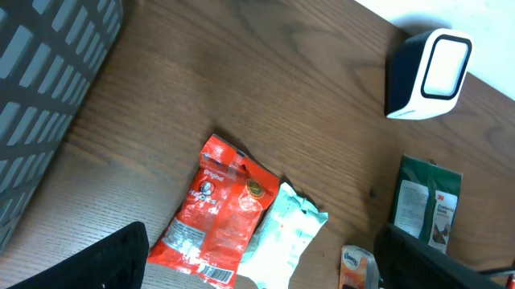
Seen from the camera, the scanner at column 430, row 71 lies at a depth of 35 cm.
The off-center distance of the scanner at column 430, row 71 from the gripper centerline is 23 cm right.
